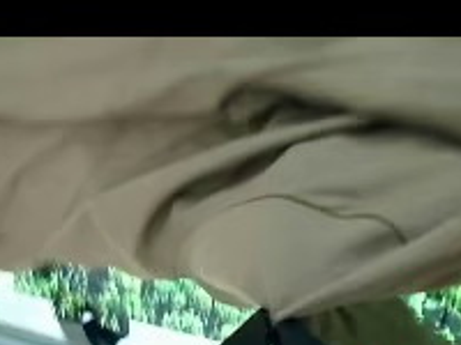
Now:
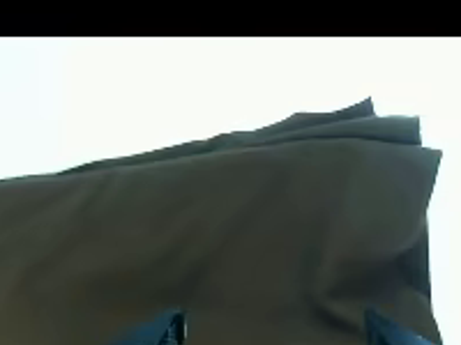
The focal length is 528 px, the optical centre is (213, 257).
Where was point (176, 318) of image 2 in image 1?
on the gripper
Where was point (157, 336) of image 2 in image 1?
on the gripper
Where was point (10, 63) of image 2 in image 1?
out of view
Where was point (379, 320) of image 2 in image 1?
on the gripper
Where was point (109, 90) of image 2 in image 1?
out of view
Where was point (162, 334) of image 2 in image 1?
on the gripper
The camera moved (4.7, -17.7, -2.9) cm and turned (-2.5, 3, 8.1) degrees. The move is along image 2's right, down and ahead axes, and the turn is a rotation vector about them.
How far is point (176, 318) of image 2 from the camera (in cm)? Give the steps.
Match in image 1: it moves with the camera, so can't triangulate
Estimated depth ≈ 15.9 cm
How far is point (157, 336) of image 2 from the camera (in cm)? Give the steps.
Match in image 1: it moves with the camera, so can't triangulate
Estimated depth ≈ 14.1 cm
